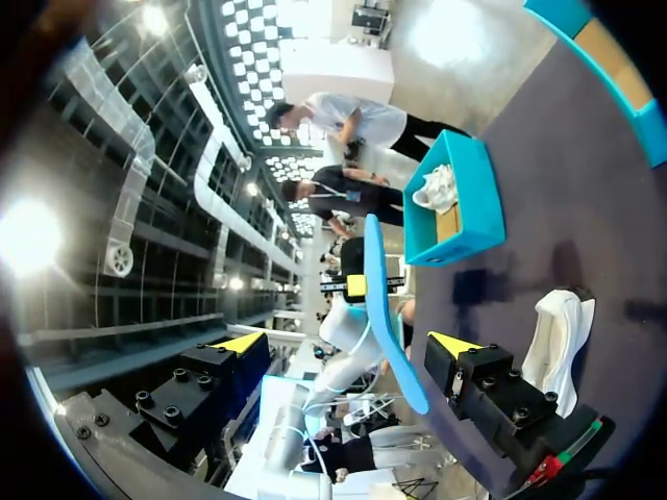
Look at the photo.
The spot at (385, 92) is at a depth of 4.4 meters.
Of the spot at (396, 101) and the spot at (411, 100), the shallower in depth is the spot at (411, 100).
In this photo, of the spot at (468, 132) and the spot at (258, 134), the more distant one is the spot at (258, 134).
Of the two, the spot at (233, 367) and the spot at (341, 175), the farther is the spot at (341, 175).
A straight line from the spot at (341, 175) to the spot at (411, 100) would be 2.8 meters long.
